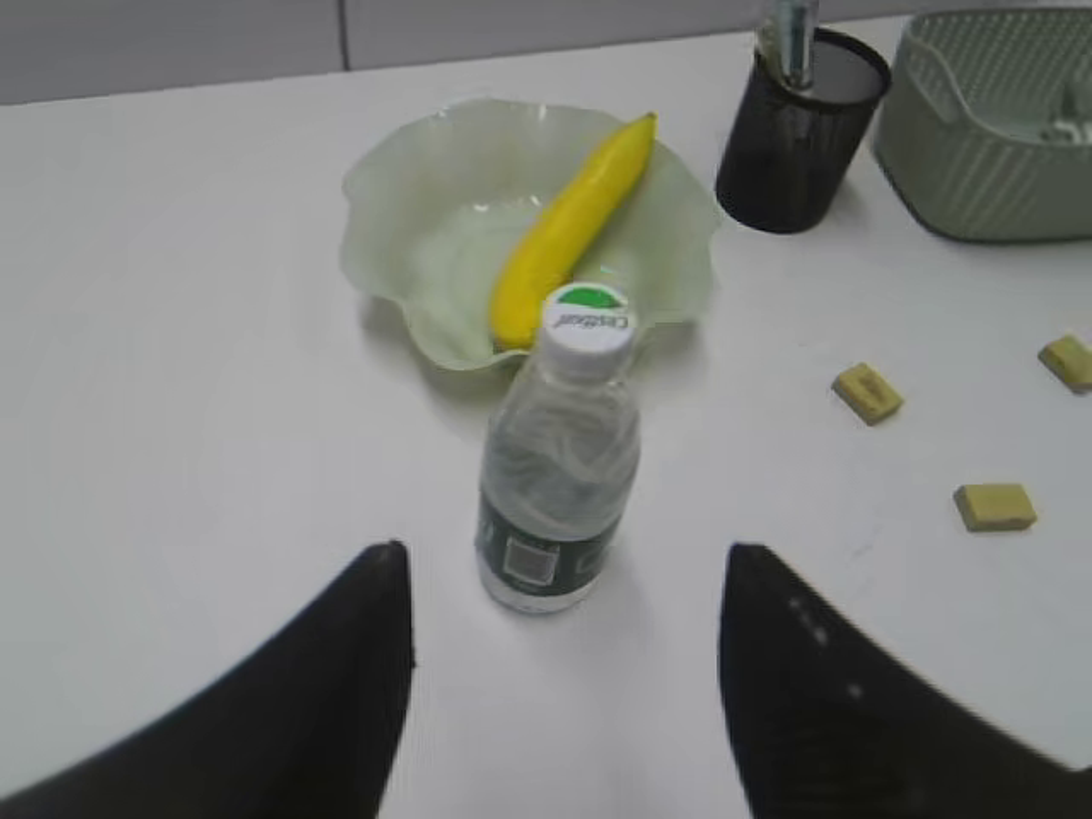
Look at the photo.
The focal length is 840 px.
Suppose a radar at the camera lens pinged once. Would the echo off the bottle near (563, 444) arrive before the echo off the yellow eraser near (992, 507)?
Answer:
yes
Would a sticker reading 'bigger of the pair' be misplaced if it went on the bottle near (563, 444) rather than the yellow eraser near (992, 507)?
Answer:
no
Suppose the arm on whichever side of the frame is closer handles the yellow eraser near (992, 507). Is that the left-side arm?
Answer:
no
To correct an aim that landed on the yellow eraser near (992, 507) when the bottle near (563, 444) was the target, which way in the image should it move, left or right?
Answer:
left
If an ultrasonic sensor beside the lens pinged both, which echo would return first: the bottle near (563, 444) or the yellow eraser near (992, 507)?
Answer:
the bottle
